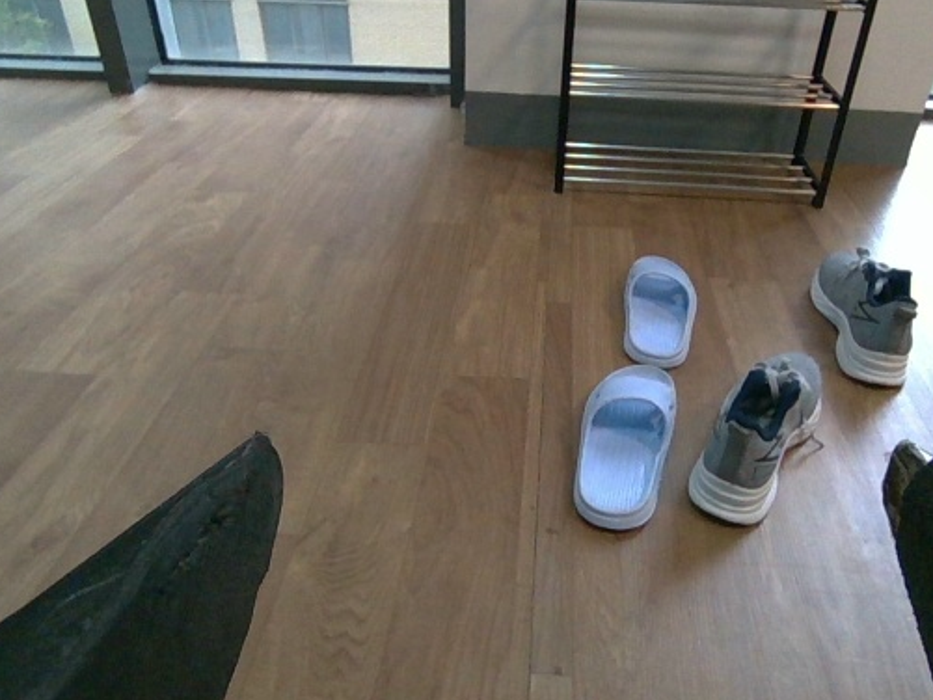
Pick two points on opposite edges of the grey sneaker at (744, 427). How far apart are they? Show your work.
Actual size ≈ 7.4 cm
Opposite edges: (720, 415), (786, 449)
Apparent size = sqrt((786 - 720)^2 + (449 - 415)^2) = 74 px
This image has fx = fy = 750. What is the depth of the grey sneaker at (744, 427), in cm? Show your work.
Distance = focal length * actual size / apparent size = 750 * 7.4 / 74 = 75.0 cm
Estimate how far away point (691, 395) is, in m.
0.913
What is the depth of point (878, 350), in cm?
95.5
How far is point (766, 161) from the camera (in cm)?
156.0
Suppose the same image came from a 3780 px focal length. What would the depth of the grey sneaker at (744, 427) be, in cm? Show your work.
Distance = focal length * actual size / apparent size = 3780 * 7.4 / 74 = 378.0 cm
